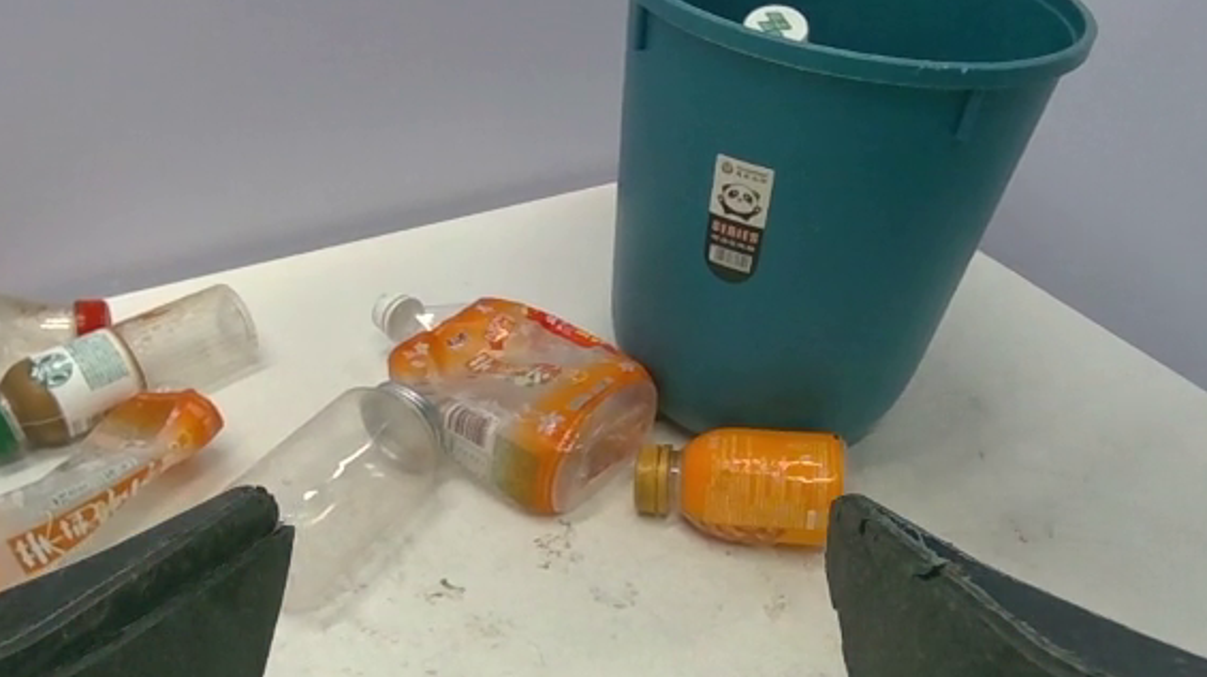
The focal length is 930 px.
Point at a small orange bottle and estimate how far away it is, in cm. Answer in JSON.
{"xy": [755, 479], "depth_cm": 50.9}
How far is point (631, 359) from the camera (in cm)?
56.7
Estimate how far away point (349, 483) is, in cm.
49.7
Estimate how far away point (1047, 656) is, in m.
0.081
